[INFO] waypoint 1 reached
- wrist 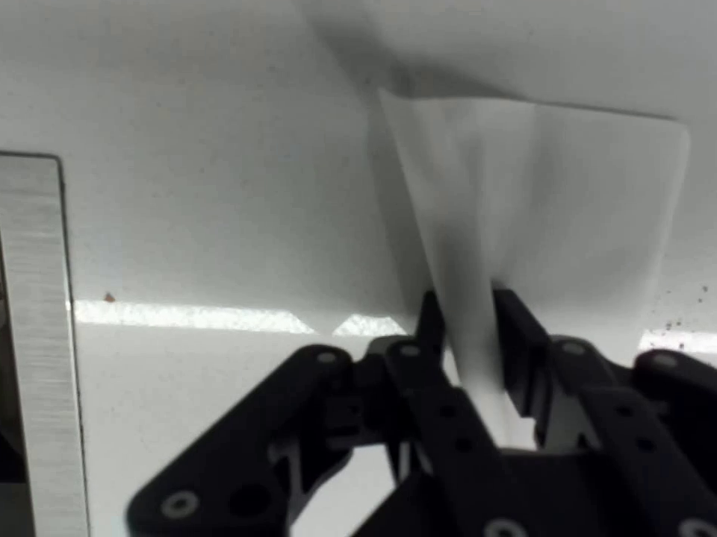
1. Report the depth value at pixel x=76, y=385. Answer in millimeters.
171
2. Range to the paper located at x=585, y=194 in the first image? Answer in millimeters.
159
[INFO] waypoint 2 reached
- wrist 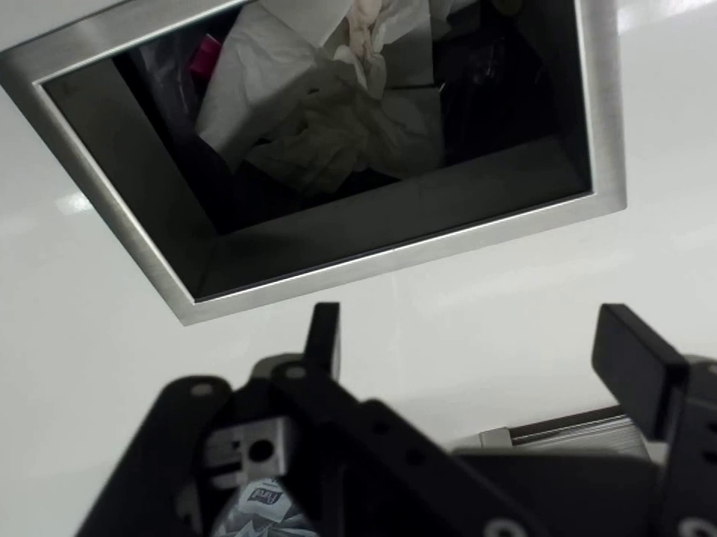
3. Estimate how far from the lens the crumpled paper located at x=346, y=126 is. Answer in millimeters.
513
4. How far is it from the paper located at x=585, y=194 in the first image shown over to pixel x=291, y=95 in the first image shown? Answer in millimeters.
88
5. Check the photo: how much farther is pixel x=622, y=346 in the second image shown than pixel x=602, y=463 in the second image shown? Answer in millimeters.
52
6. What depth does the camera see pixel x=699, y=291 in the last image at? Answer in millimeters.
358
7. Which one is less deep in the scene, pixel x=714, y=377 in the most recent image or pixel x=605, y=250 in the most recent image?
pixel x=714, y=377 in the most recent image
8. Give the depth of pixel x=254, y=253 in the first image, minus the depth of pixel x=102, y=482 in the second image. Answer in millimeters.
-354
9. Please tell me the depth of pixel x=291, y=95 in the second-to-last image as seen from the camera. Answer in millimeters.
147
